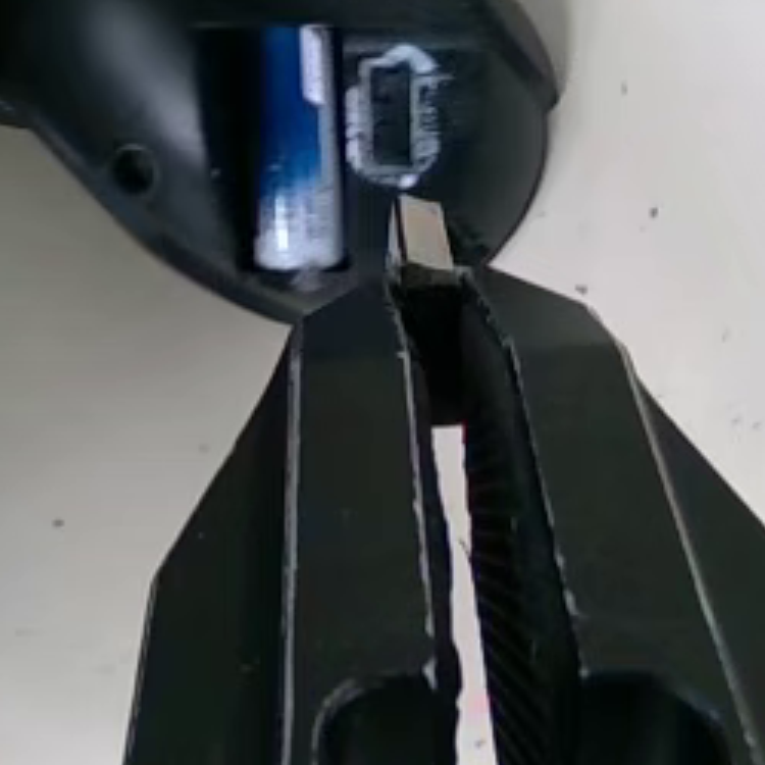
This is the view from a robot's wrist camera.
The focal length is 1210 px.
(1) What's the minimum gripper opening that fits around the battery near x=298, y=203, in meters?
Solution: 0.010
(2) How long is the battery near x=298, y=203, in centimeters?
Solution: 3.2
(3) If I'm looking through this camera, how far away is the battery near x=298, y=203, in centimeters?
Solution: 16.0
